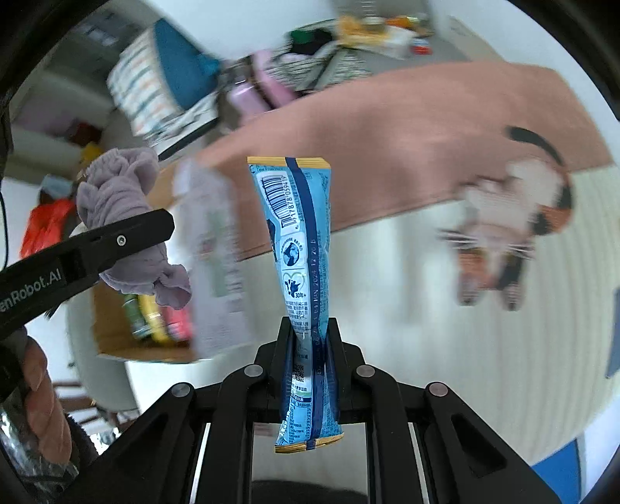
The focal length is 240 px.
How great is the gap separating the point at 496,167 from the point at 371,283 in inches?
8.54

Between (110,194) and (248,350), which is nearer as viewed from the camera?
(110,194)

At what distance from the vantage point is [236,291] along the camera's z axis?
0.294 meters

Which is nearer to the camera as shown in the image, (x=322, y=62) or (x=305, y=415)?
(x=305, y=415)

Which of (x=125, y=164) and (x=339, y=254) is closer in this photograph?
(x=125, y=164)

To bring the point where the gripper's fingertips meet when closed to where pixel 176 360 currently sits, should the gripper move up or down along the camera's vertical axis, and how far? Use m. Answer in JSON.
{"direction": "down", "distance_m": 0.067}

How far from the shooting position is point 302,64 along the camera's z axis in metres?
0.658

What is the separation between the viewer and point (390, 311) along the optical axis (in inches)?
9.45

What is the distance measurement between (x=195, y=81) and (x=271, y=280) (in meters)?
0.946

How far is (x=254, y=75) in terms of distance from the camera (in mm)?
664

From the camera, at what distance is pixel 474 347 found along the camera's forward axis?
0.202 m

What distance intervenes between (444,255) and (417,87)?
243 millimetres

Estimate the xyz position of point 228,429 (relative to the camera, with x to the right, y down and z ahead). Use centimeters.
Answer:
(-2.0, 4.1, 4.7)

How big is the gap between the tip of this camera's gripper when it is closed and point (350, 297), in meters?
0.135

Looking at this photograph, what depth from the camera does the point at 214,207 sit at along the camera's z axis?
0.293 meters

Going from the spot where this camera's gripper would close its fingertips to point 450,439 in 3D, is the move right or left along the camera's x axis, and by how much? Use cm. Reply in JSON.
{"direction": "right", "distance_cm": 3.5}

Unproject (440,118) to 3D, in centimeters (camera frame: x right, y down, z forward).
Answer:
(17.1, -18.7, 23.4)

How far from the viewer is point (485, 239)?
0.685 feet

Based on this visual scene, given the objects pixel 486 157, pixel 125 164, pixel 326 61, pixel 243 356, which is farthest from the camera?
pixel 326 61

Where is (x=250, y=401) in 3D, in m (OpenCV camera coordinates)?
(-0.018, 0.042, 0.062)

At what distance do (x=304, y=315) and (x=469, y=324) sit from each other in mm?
211

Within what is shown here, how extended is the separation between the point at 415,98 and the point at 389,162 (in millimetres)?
118

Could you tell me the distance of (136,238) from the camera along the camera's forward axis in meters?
0.108

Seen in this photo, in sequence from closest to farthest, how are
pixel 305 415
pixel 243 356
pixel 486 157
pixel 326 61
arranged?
pixel 305 415, pixel 486 157, pixel 243 356, pixel 326 61

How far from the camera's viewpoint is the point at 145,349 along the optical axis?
1.073ft

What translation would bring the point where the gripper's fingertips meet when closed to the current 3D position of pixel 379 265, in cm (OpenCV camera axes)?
(7.6, -3.4, 12.0)
